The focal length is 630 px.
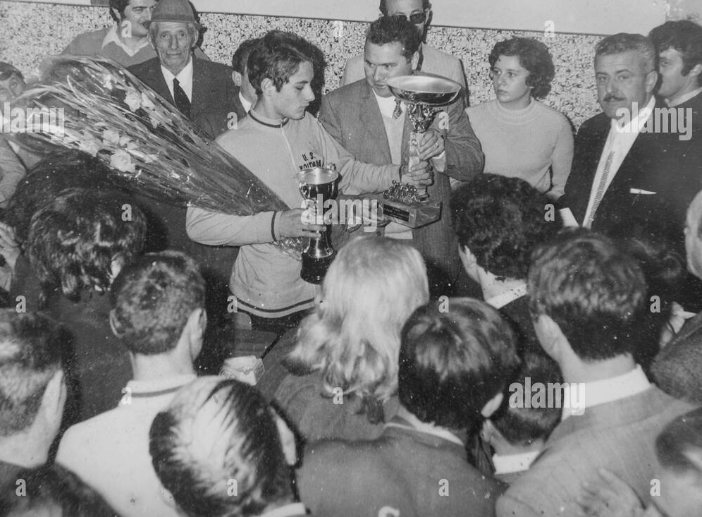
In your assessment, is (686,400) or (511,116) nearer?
(686,400)

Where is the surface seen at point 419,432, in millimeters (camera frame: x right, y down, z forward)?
(135, 344, 1269)

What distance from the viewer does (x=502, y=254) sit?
1.67 metres

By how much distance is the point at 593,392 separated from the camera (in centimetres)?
138

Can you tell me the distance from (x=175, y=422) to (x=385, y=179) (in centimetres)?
127

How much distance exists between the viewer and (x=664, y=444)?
1356 millimetres

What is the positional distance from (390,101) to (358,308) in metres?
1.20

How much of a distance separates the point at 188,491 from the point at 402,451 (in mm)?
476

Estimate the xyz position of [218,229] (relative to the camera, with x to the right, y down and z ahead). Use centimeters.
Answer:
(-42, -9, 199)

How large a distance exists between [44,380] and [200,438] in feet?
1.38

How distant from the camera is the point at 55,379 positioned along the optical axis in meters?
1.47

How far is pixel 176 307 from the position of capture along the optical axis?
1.49 m

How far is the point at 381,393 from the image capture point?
1418mm

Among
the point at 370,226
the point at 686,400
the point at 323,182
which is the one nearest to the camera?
the point at 686,400

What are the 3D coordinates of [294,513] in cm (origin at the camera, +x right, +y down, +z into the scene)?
(-12, 54, 136)

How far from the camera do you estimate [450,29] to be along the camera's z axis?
244 cm

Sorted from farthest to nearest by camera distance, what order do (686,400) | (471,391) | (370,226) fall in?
(370,226) > (686,400) > (471,391)

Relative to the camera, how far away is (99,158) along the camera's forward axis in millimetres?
1921

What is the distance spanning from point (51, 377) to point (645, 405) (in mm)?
1314

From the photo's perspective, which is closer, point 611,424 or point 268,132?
point 611,424

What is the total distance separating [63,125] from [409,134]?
1218 mm

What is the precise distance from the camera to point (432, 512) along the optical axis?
1292 mm

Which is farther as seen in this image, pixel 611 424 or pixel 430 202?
pixel 430 202
